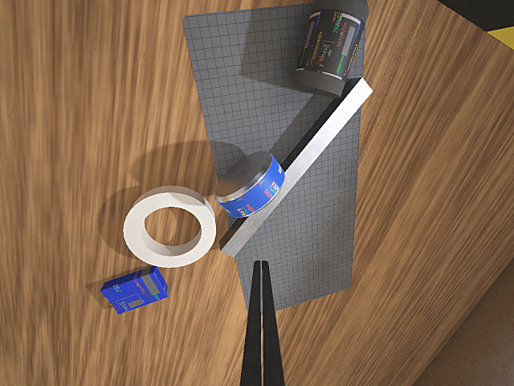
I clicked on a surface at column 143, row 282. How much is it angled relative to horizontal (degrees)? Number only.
0
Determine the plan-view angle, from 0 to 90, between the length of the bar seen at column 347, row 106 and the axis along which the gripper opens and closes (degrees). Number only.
50
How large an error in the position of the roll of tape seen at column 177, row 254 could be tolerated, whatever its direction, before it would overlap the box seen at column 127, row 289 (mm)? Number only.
18
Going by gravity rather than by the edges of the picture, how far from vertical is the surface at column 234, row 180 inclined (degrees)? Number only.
0
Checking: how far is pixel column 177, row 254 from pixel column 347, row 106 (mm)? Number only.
298
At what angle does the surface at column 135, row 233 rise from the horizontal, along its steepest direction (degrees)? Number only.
0
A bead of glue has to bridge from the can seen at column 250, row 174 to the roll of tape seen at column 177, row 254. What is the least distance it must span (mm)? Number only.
24
